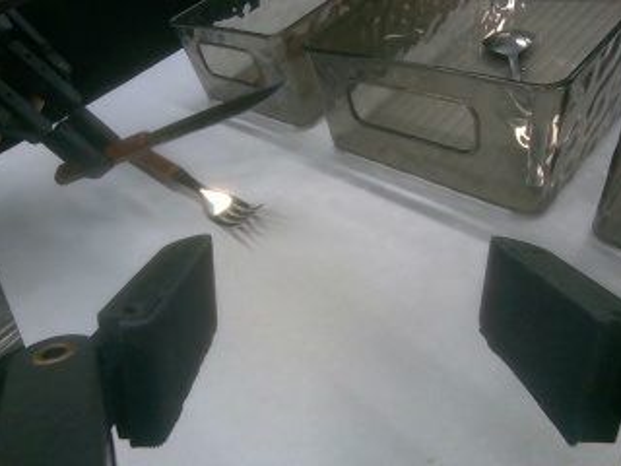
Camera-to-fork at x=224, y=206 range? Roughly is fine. Approximately 295 mm.
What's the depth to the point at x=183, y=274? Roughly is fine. 80 mm.
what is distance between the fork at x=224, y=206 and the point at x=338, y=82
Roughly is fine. ~114 mm
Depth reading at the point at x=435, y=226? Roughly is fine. Depth: 234 mm.
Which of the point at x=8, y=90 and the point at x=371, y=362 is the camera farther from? It would be the point at x=8, y=90.
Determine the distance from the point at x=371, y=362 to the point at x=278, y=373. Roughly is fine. About 44 mm.
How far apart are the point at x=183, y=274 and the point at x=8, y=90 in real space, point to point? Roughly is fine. Around 250 mm, point to point.
